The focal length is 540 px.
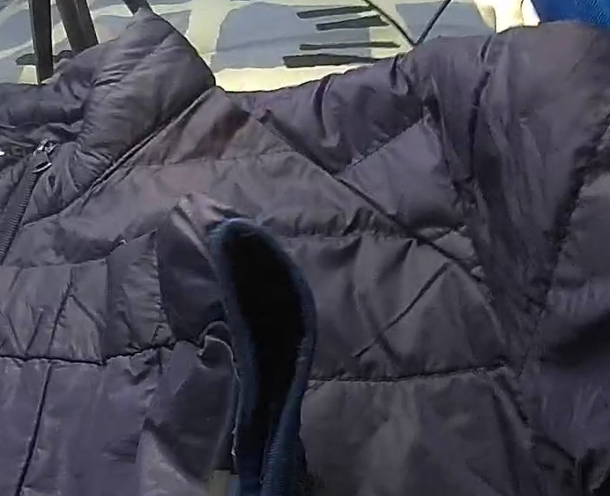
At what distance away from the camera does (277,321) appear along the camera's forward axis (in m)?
0.115

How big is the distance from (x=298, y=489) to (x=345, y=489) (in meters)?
0.055

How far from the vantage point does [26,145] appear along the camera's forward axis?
266 millimetres

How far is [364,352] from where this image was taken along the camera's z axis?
7.02 inches

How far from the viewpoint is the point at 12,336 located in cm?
19.1

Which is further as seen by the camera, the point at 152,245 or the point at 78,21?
the point at 78,21

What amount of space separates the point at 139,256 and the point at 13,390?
2.89 inches

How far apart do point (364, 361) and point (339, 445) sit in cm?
3.1

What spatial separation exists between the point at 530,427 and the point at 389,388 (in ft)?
0.157

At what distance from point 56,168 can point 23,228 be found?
0.039 meters

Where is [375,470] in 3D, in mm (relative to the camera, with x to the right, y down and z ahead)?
(22, 65, 151)

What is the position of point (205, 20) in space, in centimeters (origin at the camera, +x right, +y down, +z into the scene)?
(-7.9, -19.5, 42.6)

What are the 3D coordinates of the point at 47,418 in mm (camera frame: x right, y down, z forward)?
(-89, 57, 164)

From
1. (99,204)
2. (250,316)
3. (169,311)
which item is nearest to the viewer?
(250,316)

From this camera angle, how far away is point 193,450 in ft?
0.487

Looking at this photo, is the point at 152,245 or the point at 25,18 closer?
the point at 152,245

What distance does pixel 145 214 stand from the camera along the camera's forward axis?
23.2cm

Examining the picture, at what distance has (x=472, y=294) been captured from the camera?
192mm

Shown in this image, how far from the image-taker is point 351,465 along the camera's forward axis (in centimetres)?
15.2

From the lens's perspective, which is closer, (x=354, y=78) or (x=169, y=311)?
(x=169, y=311)

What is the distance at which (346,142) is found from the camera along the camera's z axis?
0.812 feet

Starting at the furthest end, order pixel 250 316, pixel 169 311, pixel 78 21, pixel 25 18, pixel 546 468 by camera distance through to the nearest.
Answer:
1. pixel 25 18
2. pixel 78 21
3. pixel 169 311
4. pixel 546 468
5. pixel 250 316

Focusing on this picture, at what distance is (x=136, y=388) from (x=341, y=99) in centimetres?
16.2
